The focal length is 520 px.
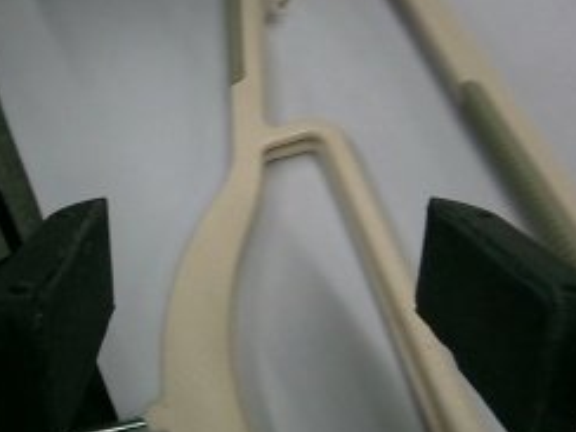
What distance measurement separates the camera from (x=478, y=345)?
3.44 inches

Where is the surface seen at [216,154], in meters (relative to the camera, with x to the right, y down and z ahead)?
(-0.025, -0.021, 0.177)

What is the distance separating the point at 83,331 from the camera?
0.080 m

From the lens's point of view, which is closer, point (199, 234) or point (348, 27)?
point (199, 234)

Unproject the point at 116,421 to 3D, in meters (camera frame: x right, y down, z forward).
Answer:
(-0.047, 0.056, 0.136)

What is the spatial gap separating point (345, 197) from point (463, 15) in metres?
0.096

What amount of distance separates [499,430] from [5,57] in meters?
0.224

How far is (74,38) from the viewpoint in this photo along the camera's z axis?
0.209 metres

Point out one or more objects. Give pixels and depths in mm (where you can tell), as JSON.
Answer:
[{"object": "inner bar", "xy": [364, 237], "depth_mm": 159}, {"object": "thin wire hook", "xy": [105, 430]}]

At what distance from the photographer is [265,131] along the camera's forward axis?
6.93 inches

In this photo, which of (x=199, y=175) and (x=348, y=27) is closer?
(x=199, y=175)

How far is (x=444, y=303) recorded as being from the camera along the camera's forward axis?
0.096 metres

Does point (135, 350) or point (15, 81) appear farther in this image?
point (15, 81)

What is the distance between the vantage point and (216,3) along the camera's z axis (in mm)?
215

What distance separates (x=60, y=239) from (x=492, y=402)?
0.072 metres

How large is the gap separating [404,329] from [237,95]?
98 mm

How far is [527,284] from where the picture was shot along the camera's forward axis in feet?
0.247

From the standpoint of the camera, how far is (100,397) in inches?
5.56
